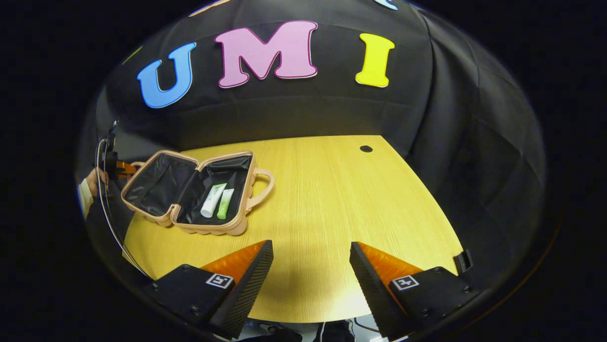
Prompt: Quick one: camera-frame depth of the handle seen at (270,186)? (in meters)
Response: The depth is 0.413 m.

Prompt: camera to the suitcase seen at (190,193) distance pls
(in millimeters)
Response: Close to 399 mm.

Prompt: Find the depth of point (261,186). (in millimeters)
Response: It's roughly 490 mm from the lens.

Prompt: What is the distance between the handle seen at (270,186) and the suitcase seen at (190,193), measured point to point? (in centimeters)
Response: They're about 26.9 cm apart.

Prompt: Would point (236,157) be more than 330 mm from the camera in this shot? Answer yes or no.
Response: Yes.

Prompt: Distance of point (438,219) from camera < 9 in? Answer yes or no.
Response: No.

